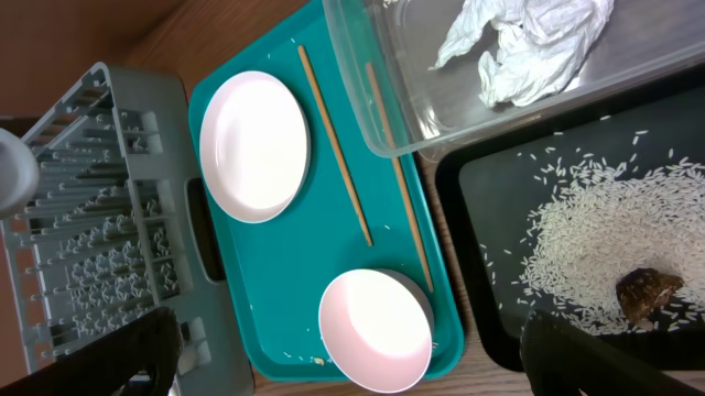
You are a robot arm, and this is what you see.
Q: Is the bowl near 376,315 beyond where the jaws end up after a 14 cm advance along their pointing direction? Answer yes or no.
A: Yes
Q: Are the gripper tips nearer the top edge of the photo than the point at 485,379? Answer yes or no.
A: Yes
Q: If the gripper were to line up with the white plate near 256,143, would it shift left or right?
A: Left
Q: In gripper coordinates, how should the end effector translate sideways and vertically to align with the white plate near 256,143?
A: Left by 12.2 cm, then down by 5.7 cm
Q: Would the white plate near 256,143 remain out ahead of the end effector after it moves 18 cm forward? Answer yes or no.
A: Yes
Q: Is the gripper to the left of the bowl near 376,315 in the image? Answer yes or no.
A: Yes
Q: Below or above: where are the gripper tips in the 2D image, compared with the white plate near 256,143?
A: Below
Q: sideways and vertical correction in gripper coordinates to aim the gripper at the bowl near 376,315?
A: Right by 2.7 cm, then down by 20.0 cm
